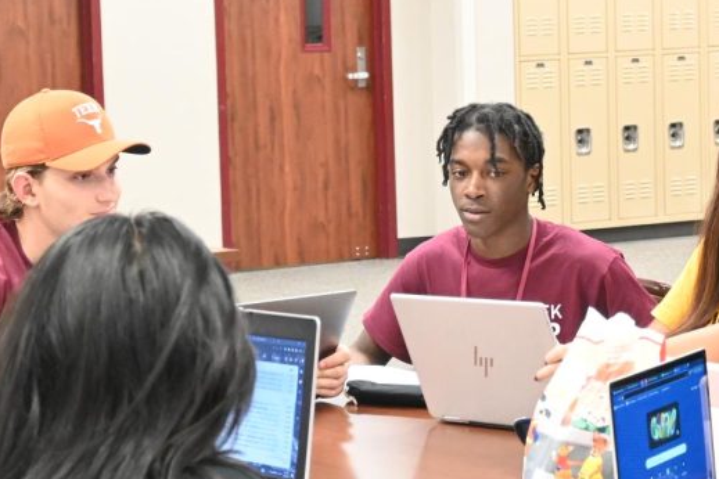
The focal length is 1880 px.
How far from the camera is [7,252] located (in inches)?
139

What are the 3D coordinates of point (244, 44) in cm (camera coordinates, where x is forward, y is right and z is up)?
(987, -60, 102)

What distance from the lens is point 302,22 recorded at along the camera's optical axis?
1002 cm

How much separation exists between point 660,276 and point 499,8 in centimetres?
176

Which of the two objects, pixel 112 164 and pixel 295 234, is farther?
pixel 295 234

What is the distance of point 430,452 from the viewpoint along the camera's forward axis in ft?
10.5

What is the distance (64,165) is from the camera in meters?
3.47

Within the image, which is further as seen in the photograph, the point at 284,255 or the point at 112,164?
the point at 284,255

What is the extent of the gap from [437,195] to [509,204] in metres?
6.43

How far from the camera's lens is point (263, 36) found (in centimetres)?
993

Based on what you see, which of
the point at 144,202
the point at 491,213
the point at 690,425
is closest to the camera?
the point at 690,425

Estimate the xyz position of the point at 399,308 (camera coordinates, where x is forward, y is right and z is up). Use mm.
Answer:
(3355, 71, -122)

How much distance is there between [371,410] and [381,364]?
33 centimetres

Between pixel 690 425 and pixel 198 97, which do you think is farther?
pixel 198 97

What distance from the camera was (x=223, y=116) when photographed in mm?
9813

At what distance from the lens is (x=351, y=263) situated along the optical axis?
10.3m

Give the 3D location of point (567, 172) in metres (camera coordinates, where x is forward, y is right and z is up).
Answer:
(10.53, 1.16, 0.37)

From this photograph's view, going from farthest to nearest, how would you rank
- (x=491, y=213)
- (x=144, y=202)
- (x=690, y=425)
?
(x=144, y=202) → (x=491, y=213) → (x=690, y=425)

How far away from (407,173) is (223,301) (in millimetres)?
8509

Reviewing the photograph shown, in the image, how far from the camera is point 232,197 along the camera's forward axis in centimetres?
994

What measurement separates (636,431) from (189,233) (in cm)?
84

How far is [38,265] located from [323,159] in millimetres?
8390

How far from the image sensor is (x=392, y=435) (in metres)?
3.36
